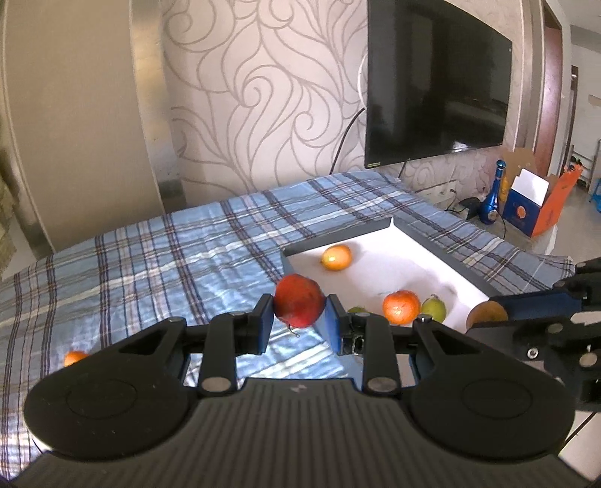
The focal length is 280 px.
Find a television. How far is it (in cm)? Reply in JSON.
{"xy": [439, 68], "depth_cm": 66.1}
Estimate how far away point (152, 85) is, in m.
0.404
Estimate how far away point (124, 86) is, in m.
0.383
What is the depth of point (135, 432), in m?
0.039
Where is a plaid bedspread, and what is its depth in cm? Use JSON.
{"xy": [201, 263], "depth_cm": 38.0}
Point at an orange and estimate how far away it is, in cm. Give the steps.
Location: (337, 258)
Edges: (321, 257), (352, 257)
Apparent size = 352 - 321 = 31 px
Real size ≈ 3.8 cm
Distance from the camera = focal length × real size / apparent size = 280 × 3.8 / 31 = 34.3 cm
